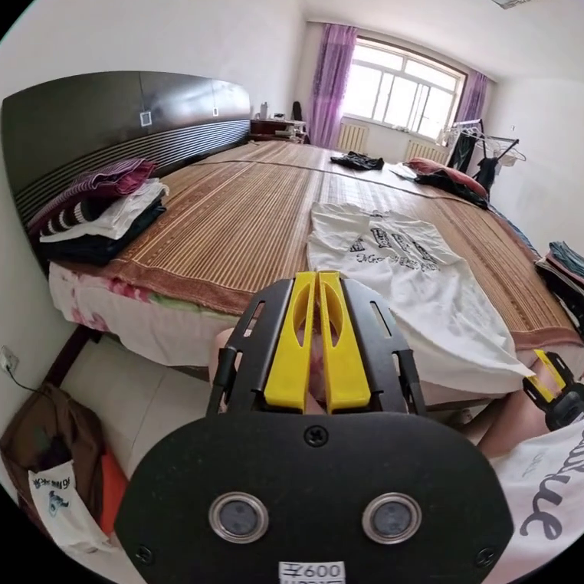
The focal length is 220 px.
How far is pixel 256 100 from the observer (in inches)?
121.57

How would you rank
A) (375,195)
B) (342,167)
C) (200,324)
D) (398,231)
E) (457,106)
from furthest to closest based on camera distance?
(457,106) > (342,167) > (375,195) > (398,231) > (200,324)

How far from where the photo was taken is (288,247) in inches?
36.07

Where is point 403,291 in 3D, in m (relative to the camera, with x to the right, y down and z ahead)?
(0.434, 0.004, 0.773)

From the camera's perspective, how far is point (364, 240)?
100.6cm

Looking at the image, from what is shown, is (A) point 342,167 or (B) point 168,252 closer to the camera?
(B) point 168,252

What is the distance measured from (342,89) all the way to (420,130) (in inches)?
117.60

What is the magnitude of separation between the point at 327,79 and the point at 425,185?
5.902 metres

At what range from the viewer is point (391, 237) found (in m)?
1.050

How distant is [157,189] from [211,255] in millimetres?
511

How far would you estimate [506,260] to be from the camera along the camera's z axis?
97.2cm

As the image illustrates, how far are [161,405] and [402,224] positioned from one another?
2108 millimetres

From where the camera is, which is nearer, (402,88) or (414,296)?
(414,296)

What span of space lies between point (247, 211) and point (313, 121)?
22.057ft

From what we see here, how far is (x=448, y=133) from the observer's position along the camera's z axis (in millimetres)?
4416

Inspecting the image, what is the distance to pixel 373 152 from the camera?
19.457 feet

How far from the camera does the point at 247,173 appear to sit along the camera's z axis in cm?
157.6

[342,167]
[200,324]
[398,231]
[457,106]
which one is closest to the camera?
[200,324]

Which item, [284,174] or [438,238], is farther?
[284,174]

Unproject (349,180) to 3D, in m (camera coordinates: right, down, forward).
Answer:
(0.504, -0.991, 1.713)

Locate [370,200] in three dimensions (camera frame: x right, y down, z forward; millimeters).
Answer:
(570, -668, 1420)

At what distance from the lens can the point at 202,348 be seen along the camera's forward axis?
0.689m

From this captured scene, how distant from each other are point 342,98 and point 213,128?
540.5cm
